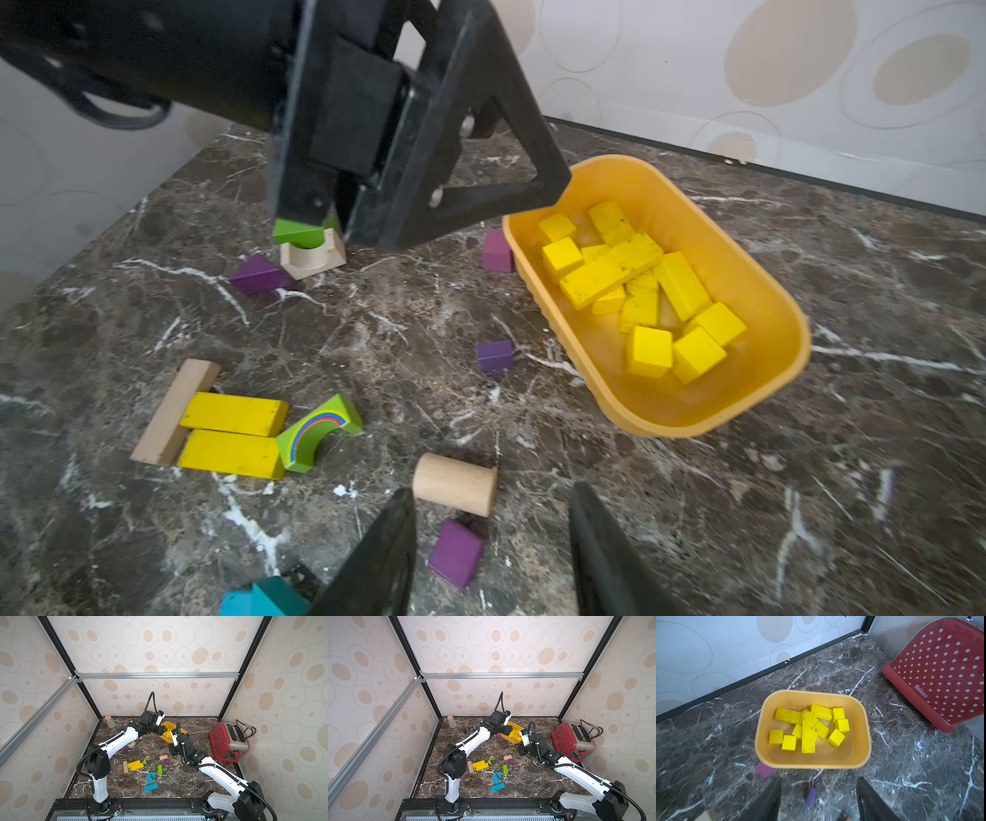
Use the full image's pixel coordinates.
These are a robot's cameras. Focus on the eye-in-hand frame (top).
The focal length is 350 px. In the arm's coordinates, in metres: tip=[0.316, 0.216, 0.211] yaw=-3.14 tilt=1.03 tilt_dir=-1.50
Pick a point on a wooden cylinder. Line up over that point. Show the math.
Wooden cylinder: at (455, 482)
Spot straight below the gripper: (517, 527)
Error right in the picture ≈ -0.045 m
Error up in the picture ≈ 0.024 m
Picture right, in the arm's axes = (cos(yaw), sin(yaw)) = (cos(-3.14), sin(-3.14)) = (-1.000, -0.002)
Picture up, in the arm's axes = (-sin(yaw), cos(yaw)) = (0.002, -1.000)
Move = error right × picture right + error up × picture up = -0.045 × (-1.000, -0.002) + 0.024 × (0.002, -1.000) = (0.045, -0.024) m
New position = tip + move = (0.316, 0.216) + (0.045, -0.024) = (0.361, 0.192) m
Distance to move = √(0.045² + (-0.024)²) = 0.051 m
Lined up to begin with (within 0.02 m)? 0.051 ≥ 0.02, so no
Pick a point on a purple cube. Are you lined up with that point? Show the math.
Purple cube: at (457, 552)
Spot straight below the gripper: (517, 527)
Error right in the picture ≈ -0.041 m
Error up in the picture ≈ -0.015 m
Picture right, in the arm's axes = (cos(yaw), sin(yaw)) = (cos(-3.14), sin(-3.14)) = (-1.000, -0.002)
Picture up, in the arm's axes = (-sin(yaw), cos(yaw)) = (0.002, -1.000)
Move = error right × picture right + error up × picture up = -0.041 × (-1.000, -0.002) + (-0.015) × (0.002, -1.000) = (0.041, 0.015) m
New position = tip + move = (0.316, 0.216) + (0.041, 0.015) = (0.357, 0.231) m
Distance to move = √(0.041² + 0.015²) = 0.044 m
Lined up (within 0.02 m)? 0.044 ≥ 0.02, so no
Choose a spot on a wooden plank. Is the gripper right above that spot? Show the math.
Wooden plank: at (174, 414)
Spot straight below the gripper: (517, 527)
Error right in the picture ≈ -0.314 m
Error up in the picture ≈ 0.077 m
Picture right, in the arm's axes = (cos(yaw), sin(yaw)) = (cos(-3.14), sin(-3.14)) = (-1.000, -0.002)
Picture up, in the arm's axes = (-sin(yaw), cos(yaw)) = (0.002, -1.000)
Move = error right × picture right + error up × picture up = -0.314 × (-1.000, -0.002) + 0.077 × (0.002, -1.000) = (0.314, -0.076) m
New position = tip + move = (0.316, 0.216) + (0.314, -0.076) = (0.630, 0.140) m
Distance to move = √(0.314² + (-0.076)²) = 0.323 m
Lined up (within 0.02 m)? 0.323 ≥ 0.02, so no
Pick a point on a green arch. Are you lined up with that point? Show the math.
Green arch: at (320, 432)
Spot straight below the gripper: (517, 527)
Error right in the picture ≈ -0.168 m
Error up in the picture ≈ 0.062 m
Picture right, in the arm's axes = (cos(yaw), sin(yaw)) = (cos(-3.14), sin(-3.14)) = (-1.000, -0.002)
Picture up, in the arm's axes = (-sin(yaw), cos(yaw)) = (0.002, -1.000)
Move = error right × picture right + error up × picture up = -0.168 × (-1.000, -0.002) + 0.062 × (0.002, -1.000) = (0.168, -0.062) m
New position = tip + move = (0.316, 0.216) + (0.168, -0.062) = (0.484, 0.154) m
Distance to move = √(0.168² + (-0.062)²) = 0.179 m
Lined up (within 0.02 m)? 0.179 ≥ 0.02, so no
